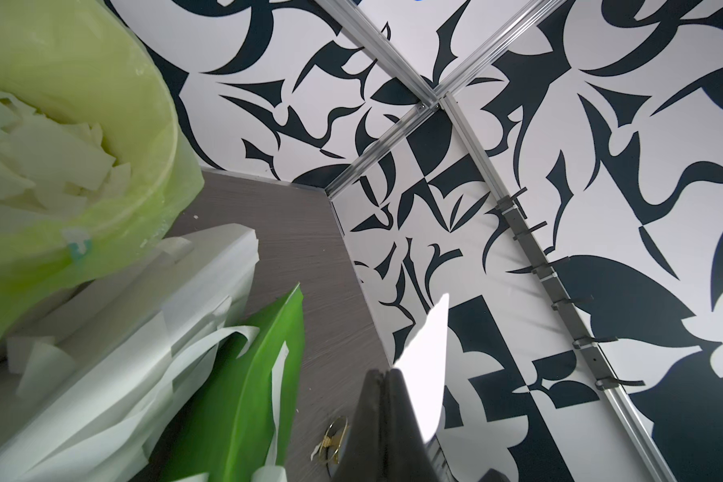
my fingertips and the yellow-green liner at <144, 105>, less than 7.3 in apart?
No

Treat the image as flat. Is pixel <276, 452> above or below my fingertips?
Below

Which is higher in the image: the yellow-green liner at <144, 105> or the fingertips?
The yellow-green liner at <144, 105>

